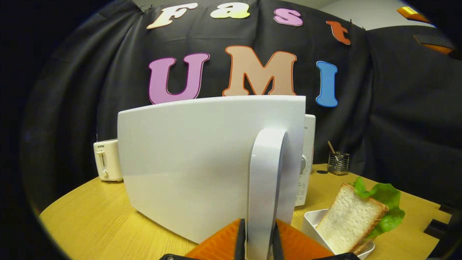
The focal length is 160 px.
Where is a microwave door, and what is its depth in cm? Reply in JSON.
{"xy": [186, 168], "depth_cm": 15.3}
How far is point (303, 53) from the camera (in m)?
0.644
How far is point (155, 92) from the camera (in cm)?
58.0
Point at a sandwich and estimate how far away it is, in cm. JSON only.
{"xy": [355, 215], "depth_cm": 16.6}
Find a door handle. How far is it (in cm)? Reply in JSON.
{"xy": [266, 193], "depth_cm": 10.4}
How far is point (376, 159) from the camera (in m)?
0.760
